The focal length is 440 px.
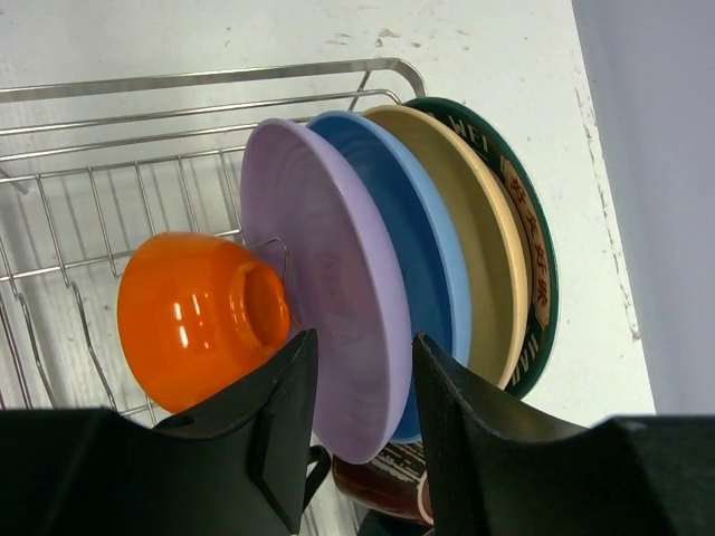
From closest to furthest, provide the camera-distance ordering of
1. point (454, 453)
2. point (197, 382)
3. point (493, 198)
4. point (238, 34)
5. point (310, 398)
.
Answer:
point (454, 453) < point (310, 398) < point (493, 198) < point (197, 382) < point (238, 34)

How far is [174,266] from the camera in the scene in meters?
0.241

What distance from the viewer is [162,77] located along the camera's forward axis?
0.238m

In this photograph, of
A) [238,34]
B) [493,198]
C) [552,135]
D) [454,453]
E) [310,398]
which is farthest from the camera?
[552,135]

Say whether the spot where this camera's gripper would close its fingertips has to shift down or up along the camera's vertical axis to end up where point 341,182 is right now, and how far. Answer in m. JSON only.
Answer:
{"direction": "up", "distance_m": 0.056}

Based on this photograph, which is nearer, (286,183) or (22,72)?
(286,183)

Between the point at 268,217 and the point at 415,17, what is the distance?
26.8 centimetres

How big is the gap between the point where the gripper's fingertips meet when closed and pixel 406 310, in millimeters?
39

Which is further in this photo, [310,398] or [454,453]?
[310,398]

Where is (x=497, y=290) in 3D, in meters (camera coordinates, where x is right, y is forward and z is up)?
(0.061, 0.204, -0.007)

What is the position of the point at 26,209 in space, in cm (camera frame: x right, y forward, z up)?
(-23.8, 30.4, 4.6)

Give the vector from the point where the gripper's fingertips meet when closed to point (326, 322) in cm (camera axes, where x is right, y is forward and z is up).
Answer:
(-2.2, 11.4, -1.0)

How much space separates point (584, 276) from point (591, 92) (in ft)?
0.676

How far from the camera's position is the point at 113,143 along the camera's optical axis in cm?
32.1

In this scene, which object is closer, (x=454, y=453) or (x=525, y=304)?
(x=454, y=453)

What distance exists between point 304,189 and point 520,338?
0.130m

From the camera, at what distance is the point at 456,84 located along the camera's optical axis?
0.424 metres

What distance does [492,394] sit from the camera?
0.088m

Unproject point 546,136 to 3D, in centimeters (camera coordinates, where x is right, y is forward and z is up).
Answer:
(19.0, 45.9, 14.5)

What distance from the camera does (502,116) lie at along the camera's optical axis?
441 mm

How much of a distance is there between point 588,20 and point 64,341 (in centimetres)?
59.8

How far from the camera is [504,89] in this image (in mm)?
442

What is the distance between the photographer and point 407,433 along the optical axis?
0.236 m

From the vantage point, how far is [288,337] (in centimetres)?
28.8

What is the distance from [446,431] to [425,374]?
30 millimetres

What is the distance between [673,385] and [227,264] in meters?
0.524

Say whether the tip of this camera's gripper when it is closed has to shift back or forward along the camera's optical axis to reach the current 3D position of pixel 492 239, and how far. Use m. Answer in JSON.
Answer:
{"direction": "forward", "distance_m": 0.053}
